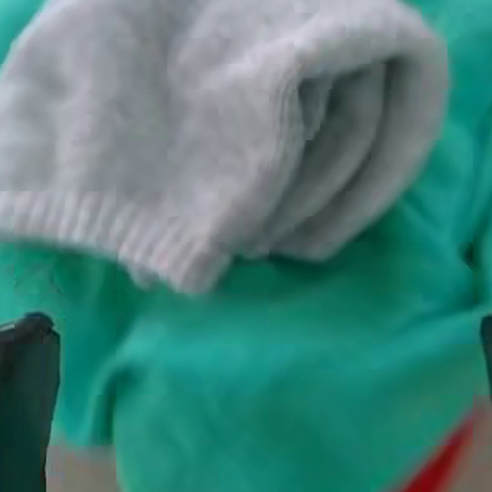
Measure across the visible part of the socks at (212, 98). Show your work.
Actual span ≈ 10.9 cm
Opposite edges: (13, 45), (425, 156)
Span in the image = √((425 - 13)² + (156 - 45)²) = 427 px
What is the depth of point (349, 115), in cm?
13.8
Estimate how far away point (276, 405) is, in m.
0.124
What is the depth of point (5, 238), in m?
0.151
